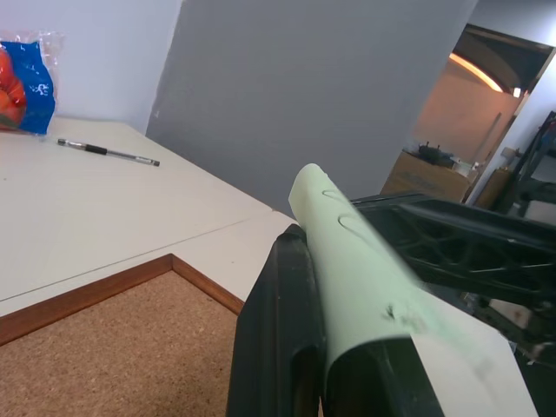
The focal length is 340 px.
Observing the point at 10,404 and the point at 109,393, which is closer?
the point at 10,404

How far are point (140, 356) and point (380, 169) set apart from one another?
53.5cm

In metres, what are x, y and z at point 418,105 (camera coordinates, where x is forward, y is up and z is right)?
(0.590, 0.185, 0.246)

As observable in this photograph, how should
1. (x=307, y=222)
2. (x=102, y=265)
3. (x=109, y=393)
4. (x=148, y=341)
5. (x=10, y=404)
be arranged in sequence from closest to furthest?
1. (x=307, y=222)
2. (x=10, y=404)
3. (x=109, y=393)
4. (x=148, y=341)
5. (x=102, y=265)

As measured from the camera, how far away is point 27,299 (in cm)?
22.1

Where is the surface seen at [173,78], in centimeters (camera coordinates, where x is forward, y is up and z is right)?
(75.2, 29.6, -23.4)

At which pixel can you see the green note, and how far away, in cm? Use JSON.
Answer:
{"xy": [356, 261], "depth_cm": 6.7}

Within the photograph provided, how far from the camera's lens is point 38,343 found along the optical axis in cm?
18.7

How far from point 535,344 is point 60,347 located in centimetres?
22.4

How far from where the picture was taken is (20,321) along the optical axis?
19.4 cm

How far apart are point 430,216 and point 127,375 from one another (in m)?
0.184

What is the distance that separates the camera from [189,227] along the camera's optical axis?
0.416m

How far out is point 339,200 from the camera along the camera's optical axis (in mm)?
92

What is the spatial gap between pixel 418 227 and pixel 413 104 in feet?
1.848

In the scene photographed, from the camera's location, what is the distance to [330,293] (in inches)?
2.56

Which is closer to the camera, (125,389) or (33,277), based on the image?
(125,389)

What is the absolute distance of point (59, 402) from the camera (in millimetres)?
164

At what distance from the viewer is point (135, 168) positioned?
0.527 metres
